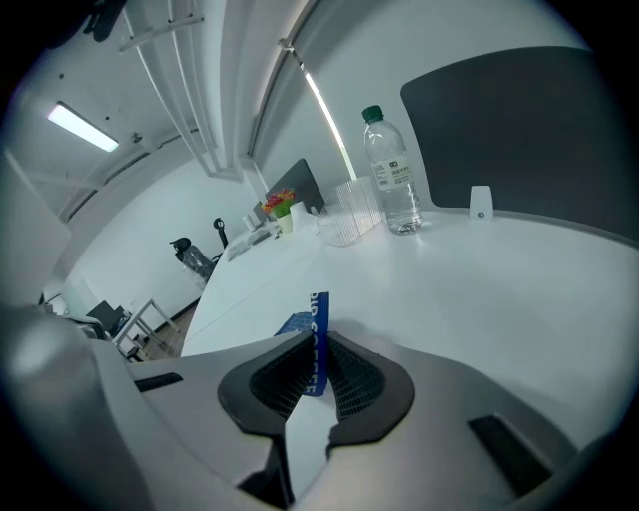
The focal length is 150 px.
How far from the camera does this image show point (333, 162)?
2.583 ft

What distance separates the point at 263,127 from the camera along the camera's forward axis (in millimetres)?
1146

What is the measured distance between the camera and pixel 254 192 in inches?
81.79

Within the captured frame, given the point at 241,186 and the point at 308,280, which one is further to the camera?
the point at 241,186

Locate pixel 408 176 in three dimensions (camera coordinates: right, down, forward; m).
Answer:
(0.138, -0.128, 0.197)

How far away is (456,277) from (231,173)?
3396 millimetres

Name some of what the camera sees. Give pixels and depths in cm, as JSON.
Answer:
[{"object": "blue packet", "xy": [318, 339], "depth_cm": 10.2}]

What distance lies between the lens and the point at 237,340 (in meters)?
0.195

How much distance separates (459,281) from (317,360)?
160 millimetres

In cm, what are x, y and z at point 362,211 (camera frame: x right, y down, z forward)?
(10.0, -11.1, 33.3)

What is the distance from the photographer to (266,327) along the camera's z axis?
0.197 metres

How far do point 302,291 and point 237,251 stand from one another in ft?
2.347

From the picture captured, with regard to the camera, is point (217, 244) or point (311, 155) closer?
point (311, 155)

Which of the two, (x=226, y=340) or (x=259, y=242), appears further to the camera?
(x=259, y=242)

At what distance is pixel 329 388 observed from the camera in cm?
10.8

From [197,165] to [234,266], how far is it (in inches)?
119.54

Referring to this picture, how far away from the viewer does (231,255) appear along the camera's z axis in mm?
779

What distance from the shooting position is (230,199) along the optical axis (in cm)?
251.5
